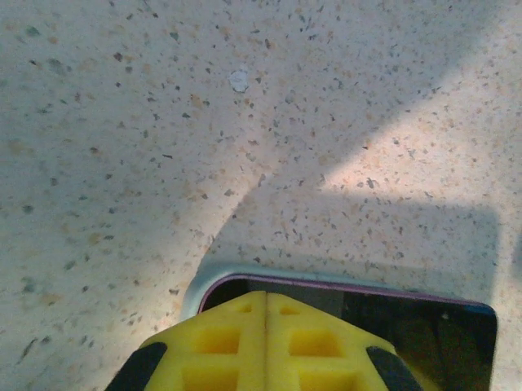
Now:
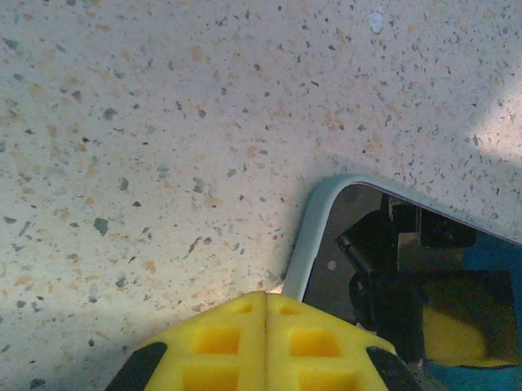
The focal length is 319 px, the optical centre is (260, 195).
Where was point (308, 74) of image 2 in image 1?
[159, 148]
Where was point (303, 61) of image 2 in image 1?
[151, 135]
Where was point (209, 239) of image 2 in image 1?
[47, 339]
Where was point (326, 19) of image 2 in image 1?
[177, 87]
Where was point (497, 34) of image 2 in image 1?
[386, 73]
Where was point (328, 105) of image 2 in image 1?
[185, 176]
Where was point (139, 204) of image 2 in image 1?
out of view
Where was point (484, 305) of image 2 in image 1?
hidden
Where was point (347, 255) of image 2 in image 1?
hidden
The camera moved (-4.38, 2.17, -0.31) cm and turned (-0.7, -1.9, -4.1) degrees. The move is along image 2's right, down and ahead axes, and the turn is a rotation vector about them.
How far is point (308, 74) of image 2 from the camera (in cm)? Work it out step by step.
Same point in image 1: (159, 148)
Lens distortion: small
Without the rotation = (159, 148) rotated by (0.7, 1.9, 4.1) degrees = (174, 138)
Disparity in x = 174 - 308 = -134 px
Pixels from centre = 174 - 260 = -86 px
Depth = (focal length * move right - pixels from centre * move ahead) / disparity = (319 * (-4.38) - (-86) * (-0.31)) / (-134) = (-1397.22 - 26.66) / (-134) = -1423.88 / (-134) = 10.6 cm
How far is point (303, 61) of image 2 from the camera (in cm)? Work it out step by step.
Same point in image 1: (151, 135)
Lens distortion: small
Without the rotation = (151, 135) rotated by (0.7, 1.9, 4.1) degrees = (167, 124)
Disparity in x = 167 - 303 = -136 px
Pixels from centre = 167 - 260 = -93 px
Depth = (focal length * move right - pixels from centre * move ahead) / disparity = (319 * (-4.38) - (-93) * (-0.31)) / (-136) = (-1397.22 - 28.83) / (-136) = -1426.05 / (-136) = 10.5 cm
